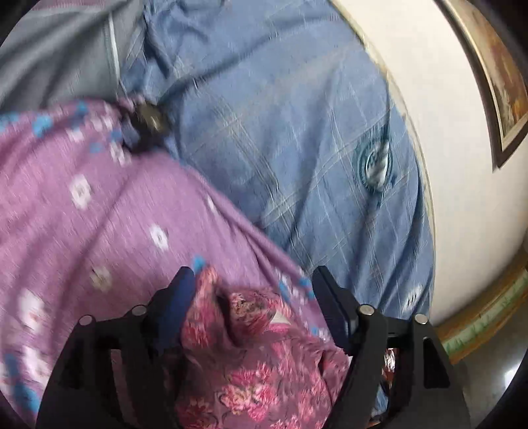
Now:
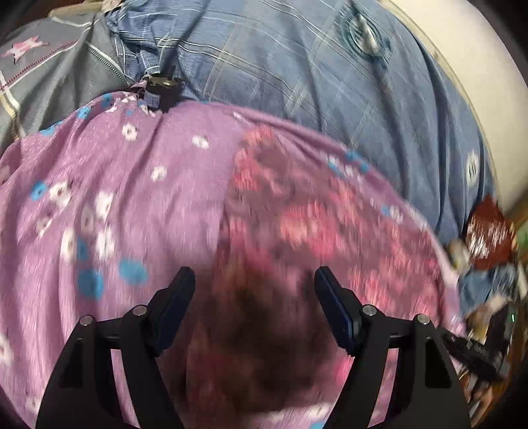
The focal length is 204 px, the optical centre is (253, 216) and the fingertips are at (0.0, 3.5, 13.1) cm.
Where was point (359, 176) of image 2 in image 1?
[303, 298]
